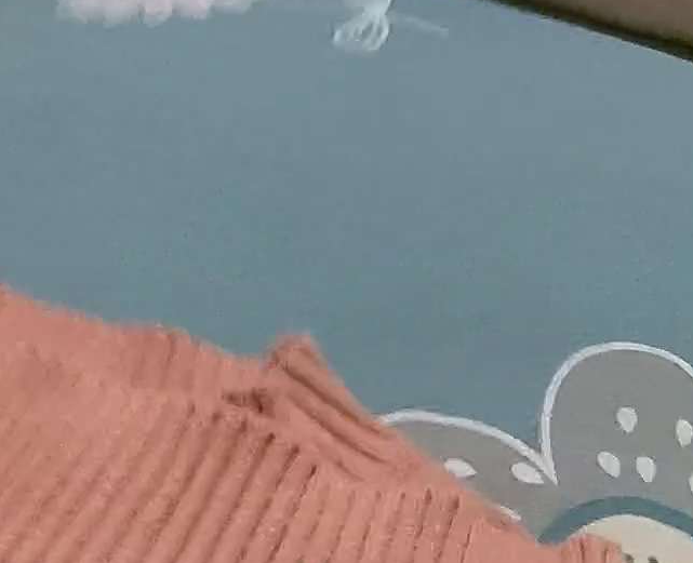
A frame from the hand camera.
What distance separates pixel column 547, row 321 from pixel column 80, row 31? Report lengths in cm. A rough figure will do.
About 32 cm.
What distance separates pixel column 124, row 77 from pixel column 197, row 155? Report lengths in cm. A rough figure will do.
About 9 cm.
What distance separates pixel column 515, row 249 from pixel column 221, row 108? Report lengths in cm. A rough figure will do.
About 15 cm.
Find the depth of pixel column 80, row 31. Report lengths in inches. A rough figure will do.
About 17 in.
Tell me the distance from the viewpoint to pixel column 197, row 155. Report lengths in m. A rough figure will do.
About 0.33 m.
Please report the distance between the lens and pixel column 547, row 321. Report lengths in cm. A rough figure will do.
About 26 cm.
